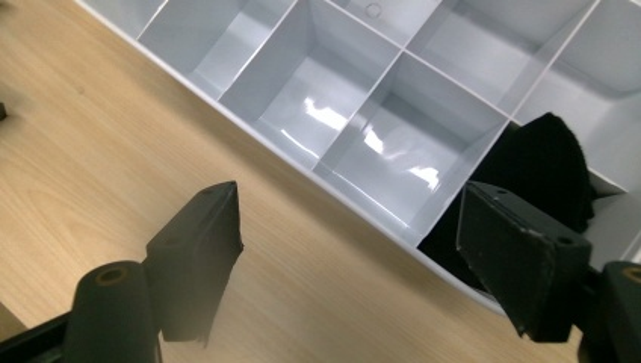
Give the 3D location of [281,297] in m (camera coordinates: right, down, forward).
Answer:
(-0.024, 0.075, 0.211)

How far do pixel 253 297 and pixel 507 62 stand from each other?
0.731ft

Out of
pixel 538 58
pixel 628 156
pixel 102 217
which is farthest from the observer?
pixel 102 217

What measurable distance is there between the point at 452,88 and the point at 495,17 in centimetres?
9.1

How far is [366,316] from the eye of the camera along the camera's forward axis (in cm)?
20.3

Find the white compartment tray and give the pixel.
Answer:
(318, 170)

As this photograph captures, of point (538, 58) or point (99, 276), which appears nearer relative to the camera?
point (99, 276)

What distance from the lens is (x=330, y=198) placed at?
8.40 inches

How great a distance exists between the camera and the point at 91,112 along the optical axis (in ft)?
0.79

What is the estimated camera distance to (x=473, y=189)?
9.1 cm

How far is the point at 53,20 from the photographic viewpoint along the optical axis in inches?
9.97

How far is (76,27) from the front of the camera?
0.821 feet

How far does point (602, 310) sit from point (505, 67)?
191 millimetres

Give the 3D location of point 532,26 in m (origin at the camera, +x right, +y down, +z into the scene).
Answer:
(0.131, -0.095, 0.200)

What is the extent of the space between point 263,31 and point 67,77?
155 mm

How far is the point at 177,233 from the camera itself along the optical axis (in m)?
0.07

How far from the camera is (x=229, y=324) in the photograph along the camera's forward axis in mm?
213

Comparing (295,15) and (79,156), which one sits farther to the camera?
(79,156)
